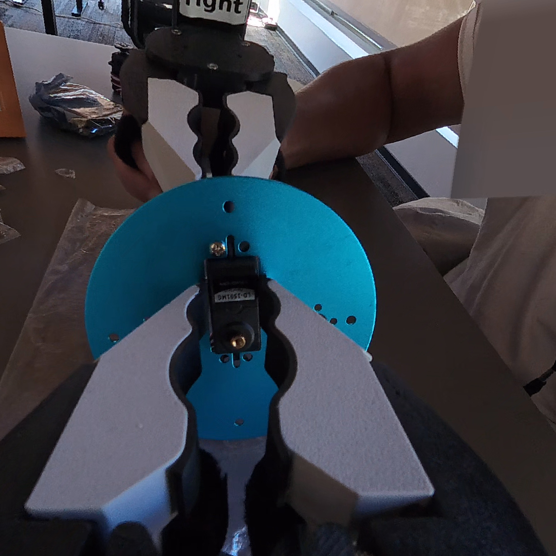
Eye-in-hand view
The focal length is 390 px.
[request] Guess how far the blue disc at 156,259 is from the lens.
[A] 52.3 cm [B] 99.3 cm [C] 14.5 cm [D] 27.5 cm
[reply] [C]
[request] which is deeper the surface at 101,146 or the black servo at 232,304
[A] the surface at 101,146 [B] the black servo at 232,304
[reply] [A]
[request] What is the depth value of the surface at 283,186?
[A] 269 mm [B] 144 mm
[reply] [B]
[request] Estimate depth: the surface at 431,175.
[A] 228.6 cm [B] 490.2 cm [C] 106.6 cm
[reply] [A]
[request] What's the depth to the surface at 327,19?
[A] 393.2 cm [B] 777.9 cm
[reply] [A]
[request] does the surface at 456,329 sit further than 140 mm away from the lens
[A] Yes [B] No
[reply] [A]
